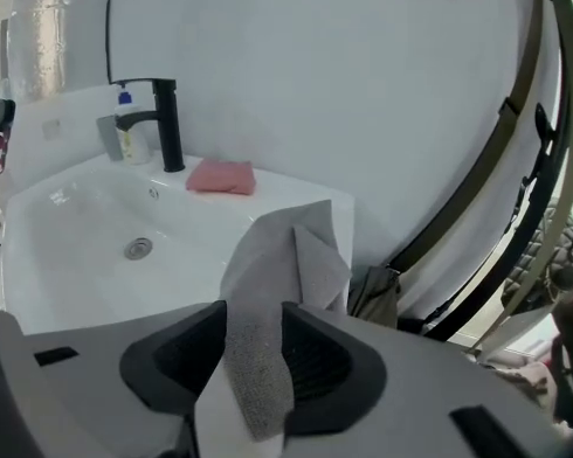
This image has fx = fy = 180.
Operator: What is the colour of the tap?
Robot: Black
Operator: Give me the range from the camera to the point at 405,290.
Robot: 335 millimeters
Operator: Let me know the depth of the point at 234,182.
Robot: 264 millimeters
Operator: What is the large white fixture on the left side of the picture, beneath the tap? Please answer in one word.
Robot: Sink
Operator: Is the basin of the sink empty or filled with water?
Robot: Empty
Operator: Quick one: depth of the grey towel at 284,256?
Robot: 173 millimeters
